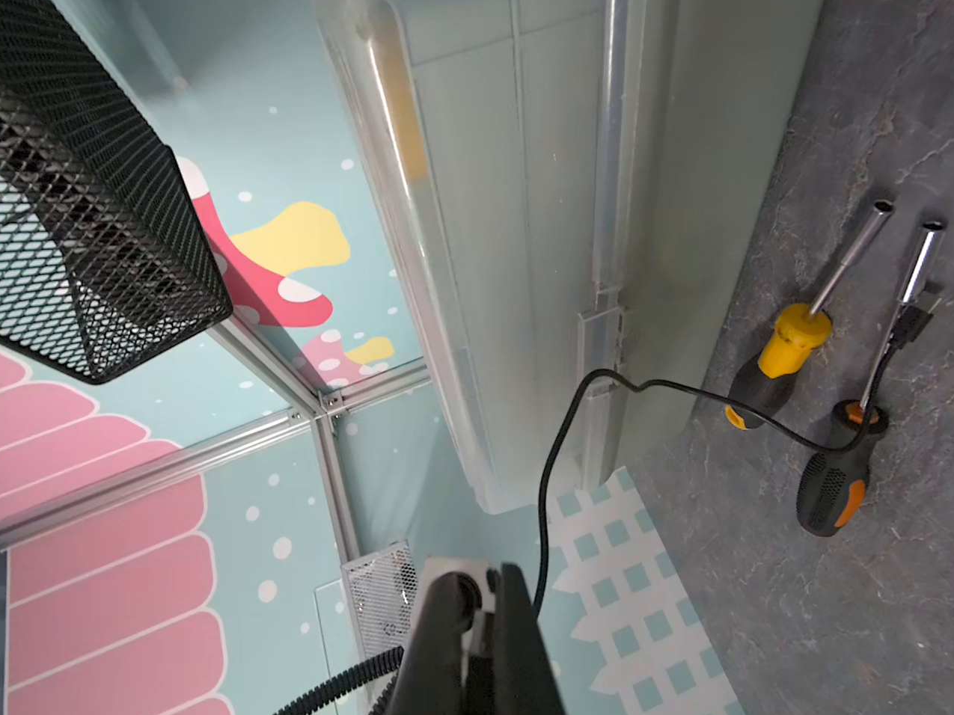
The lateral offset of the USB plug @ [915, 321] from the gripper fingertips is 20.7 centimetres to the right.
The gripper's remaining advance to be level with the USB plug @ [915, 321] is 15.2 centimetres.
